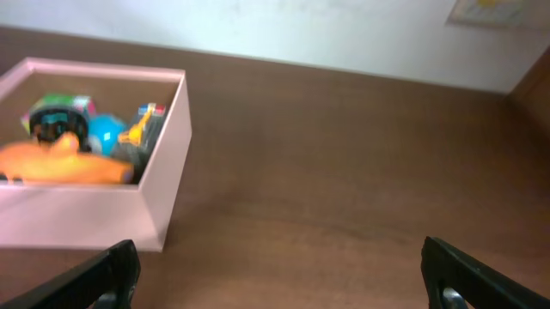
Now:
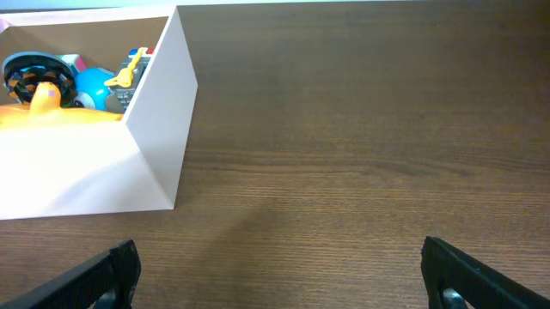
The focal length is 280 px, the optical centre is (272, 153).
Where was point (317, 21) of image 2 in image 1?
[301, 84]
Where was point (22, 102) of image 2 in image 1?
[39, 141]
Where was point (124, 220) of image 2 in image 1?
hidden
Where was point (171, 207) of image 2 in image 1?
[160, 250]
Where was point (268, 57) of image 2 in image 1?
[256, 114]
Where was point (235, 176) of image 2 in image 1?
[217, 225]
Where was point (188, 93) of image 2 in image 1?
[184, 144]
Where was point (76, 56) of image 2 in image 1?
[88, 98]
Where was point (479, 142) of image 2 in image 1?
[417, 215]
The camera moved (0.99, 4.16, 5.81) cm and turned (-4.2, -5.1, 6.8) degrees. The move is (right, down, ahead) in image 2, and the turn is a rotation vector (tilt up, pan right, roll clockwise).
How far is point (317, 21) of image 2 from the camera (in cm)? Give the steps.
Match in image 1: (301, 84)
Lens distortion: small
With the camera's turn undone = (301, 84) rotated by (4.2, 5.1, -6.8) degrees = (317, 56)
Shift in y = 56 − 21 = 35 px
Pixels from centre = 56 − 153 = -97 px
Depth = (focal length × move down − pixels from centre × move ahead) ÷ shift = (280 × 4.16 − (-97) × 5.81) ÷ 35 = (1164.8 − (-563.57)) ÷ 35 = 1728.37 ÷ 35 = 49.4 cm
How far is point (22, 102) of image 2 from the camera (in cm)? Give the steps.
Match in image 1: (39, 141)
Lens distortion: small
With the camera's turn undone = (39, 141) rotated by (4.2, 5.1, -6.8) degrees = (77, 146)
Shift in x = 77 − 22 = 55 px
Pixels from centre = 77 − 272 = -195 px
Depth = (focal length × move right − pixels from centre × move ahead) ÷ shift = (280 × 0.99 − (-195) × 5.81) ÷ 55 = (277.2 − (-1132.95)) ÷ 55 = 1410.15 ÷ 55 = 25.6 cm
